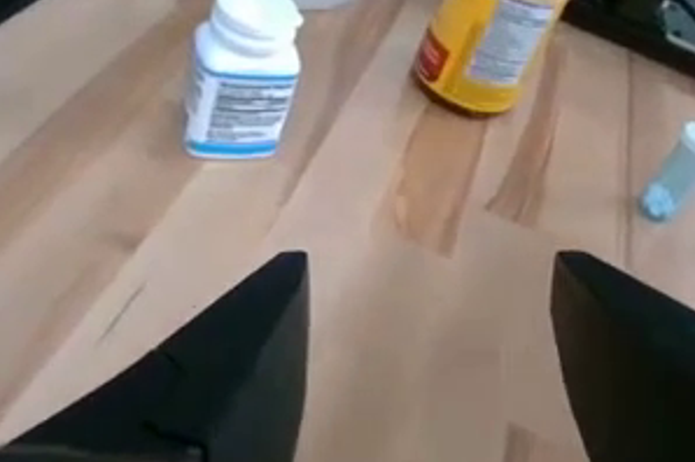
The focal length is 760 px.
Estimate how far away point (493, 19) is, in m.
0.45
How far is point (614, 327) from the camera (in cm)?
8.5
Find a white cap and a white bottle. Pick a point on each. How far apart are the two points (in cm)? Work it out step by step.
White cap: at (255, 8), depth: about 36.0 cm
White bottle: at (246, 54), depth: about 35.9 cm
Offset across the image: about 2.3 cm
Depth offset = 36.0 - 35.9 = 0.1 cm
Distance = sqrt(offset across the image^2 + depth offset^2) = sqrt(2.3^2 + 0.1^2) = 2.3 cm
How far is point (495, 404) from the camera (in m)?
0.34
